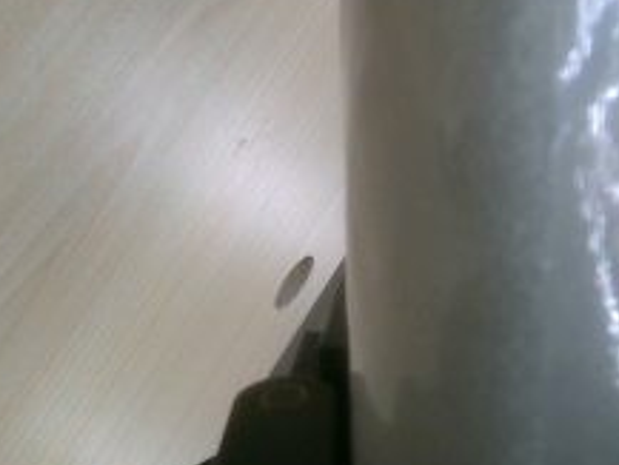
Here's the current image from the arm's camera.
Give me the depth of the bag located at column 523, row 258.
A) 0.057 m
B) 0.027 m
A
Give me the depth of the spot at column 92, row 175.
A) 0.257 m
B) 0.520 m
A
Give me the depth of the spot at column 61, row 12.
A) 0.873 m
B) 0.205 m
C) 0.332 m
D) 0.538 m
B
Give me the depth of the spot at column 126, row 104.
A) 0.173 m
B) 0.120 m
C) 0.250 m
C
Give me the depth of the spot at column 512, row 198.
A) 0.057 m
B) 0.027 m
A
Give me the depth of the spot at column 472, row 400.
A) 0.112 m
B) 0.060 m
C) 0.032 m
B
